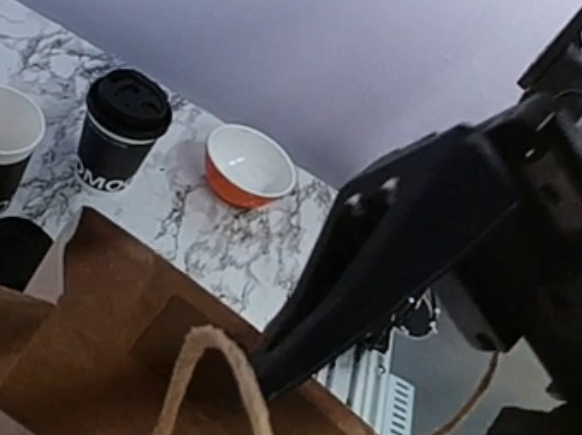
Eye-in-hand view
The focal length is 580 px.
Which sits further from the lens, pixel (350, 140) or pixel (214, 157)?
Pixel (350, 140)
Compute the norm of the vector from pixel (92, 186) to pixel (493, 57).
~0.545m
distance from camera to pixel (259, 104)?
~0.861m
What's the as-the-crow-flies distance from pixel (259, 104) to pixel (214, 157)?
~0.212m
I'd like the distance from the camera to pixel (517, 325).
~0.165m
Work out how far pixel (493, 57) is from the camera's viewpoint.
~0.745m
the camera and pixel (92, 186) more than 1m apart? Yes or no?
No
